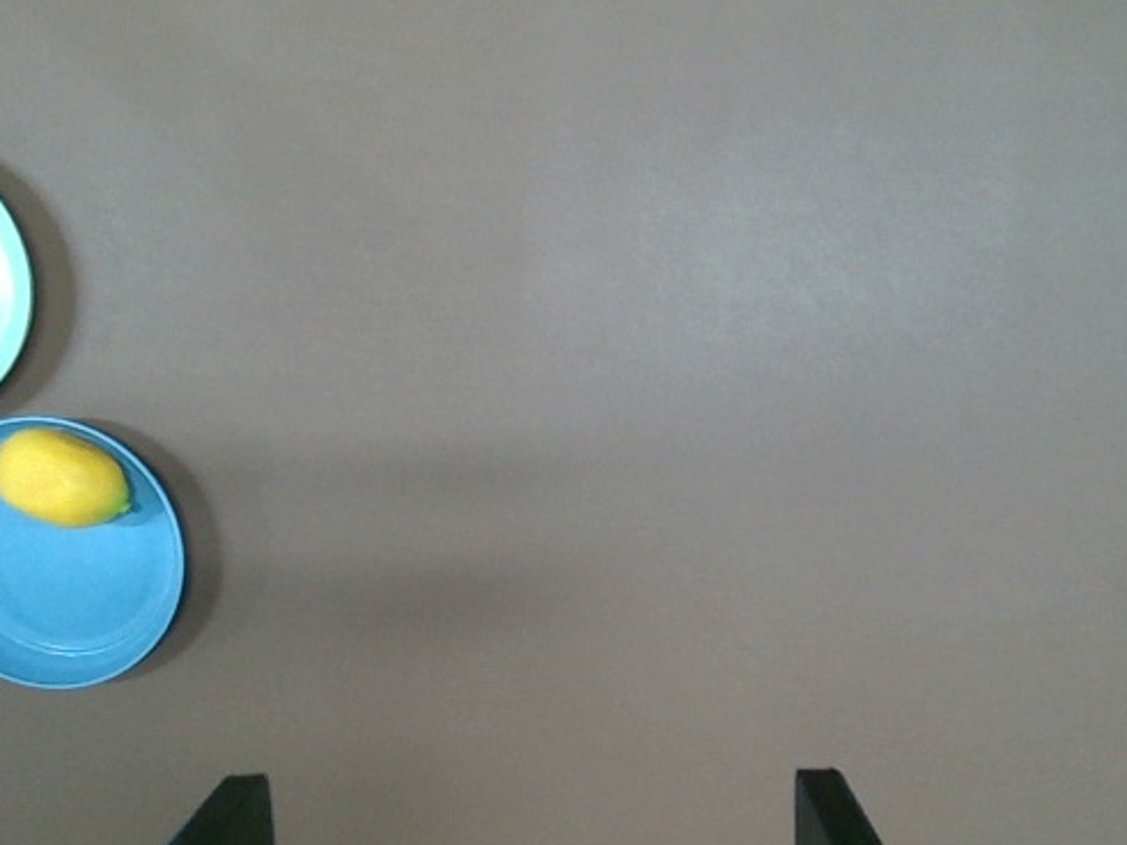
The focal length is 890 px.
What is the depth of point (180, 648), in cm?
66.7
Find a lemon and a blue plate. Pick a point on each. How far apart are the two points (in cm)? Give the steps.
Lemon: at (56, 478), depth ≈ 59.1 cm
Blue plate: at (51, 607), depth ≈ 65.5 cm
Difference in the image plane ≈ 10.6 cm
Depth difference = 65.5 - 59.1 = 6.4 cm
Straight-line distance = √(difference in the image plane² + depth difference²) = √(10.6² + 6.4²) = 12.4 cm
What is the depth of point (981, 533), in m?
0.632
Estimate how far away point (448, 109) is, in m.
0.604
